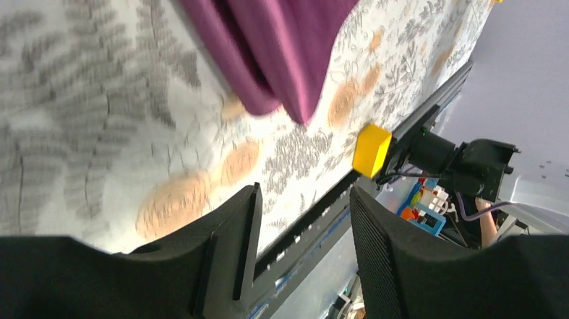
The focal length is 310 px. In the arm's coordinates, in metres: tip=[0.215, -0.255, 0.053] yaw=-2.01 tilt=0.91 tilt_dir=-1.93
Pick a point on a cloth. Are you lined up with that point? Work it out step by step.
Cloth: at (267, 16)
Going straight down, the gripper lands at: (239, 147)
Offset right in the image ≈ 0.011 m
Offset up in the image ≈ 0.073 m
Image right, in the arm's axes = (cos(yaw), sin(yaw)) = (cos(-2.01), sin(-2.01)) = (-0.425, -0.905)
Image up, in the arm's axes = (-sin(yaw), cos(yaw)) = (0.905, -0.425)
Move = offset right × image right + offset up × image up = 0.011 × (-0.425, -0.905) + 0.073 × (0.905, -0.425) = (0.061, -0.041) m
Goal = tip + move = (0.215, -0.255) + (0.061, -0.041) = (0.276, -0.296) m
Length of the move = √(0.061² + (-0.041)²) = 0.073 m
Lined up (within 0.02 m)? 0.073 ≥ 0.02, so no
